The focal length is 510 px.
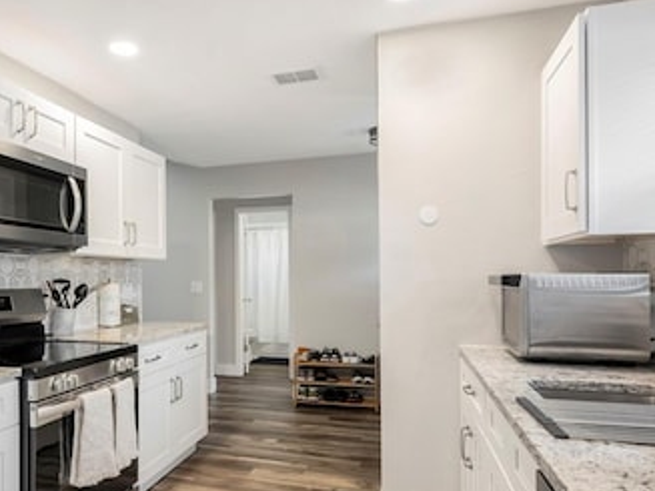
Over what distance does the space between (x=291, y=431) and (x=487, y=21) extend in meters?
3.14

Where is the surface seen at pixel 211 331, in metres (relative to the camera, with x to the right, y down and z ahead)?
(-1.39, 1.01, 5.77)

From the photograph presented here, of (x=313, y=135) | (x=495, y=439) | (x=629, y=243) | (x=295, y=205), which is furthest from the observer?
(x=295, y=205)

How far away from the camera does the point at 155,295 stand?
550 cm

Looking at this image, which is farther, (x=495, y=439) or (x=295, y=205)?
(x=295, y=205)

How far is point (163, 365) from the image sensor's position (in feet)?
9.76

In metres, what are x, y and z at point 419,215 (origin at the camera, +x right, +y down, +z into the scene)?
(0.42, -0.15, 2.68)

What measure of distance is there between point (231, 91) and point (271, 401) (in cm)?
313

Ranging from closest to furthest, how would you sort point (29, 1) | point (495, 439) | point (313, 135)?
point (495, 439)
point (29, 1)
point (313, 135)

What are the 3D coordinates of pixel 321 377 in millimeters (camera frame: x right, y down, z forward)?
(-114, 1315, 5118)

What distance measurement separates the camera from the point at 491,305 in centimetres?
264

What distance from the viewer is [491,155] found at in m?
2.65

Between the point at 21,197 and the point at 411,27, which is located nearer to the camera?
the point at 21,197

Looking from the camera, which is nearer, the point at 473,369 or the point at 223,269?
the point at 473,369

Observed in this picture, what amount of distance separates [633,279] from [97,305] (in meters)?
2.91

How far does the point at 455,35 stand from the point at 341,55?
1.92ft

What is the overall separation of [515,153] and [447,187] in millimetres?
329

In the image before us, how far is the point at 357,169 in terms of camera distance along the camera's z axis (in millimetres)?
5414

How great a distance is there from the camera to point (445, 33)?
2.67 metres

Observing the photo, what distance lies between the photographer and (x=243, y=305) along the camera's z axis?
20.9 ft

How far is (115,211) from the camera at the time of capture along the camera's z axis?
308 centimetres

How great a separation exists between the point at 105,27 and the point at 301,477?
9.18 ft

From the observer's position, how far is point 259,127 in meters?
4.20
